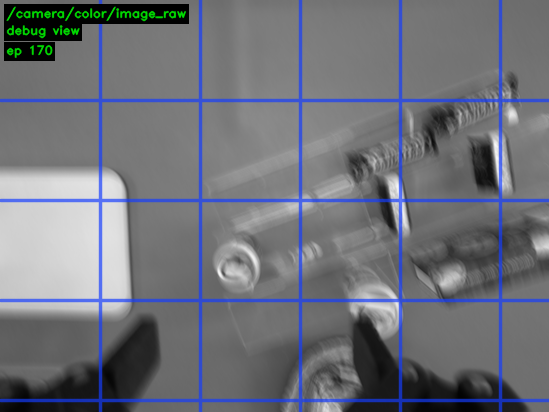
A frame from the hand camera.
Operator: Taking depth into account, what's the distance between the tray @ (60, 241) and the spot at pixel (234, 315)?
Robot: 14.0 inches.
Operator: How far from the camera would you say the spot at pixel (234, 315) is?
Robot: 19.7 inches.
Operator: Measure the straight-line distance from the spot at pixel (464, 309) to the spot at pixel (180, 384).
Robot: 20.7 inches.
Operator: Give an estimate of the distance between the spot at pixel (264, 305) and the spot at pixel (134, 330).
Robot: 18.0 inches.
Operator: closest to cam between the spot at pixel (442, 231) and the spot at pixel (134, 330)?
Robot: The spot at pixel (134, 330).
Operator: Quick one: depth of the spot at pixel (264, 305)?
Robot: 22.3 inches.
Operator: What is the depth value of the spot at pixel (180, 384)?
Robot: 24.9 inches.
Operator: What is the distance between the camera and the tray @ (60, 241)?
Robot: 24.1 inches.
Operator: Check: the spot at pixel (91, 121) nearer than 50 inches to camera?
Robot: Yes.
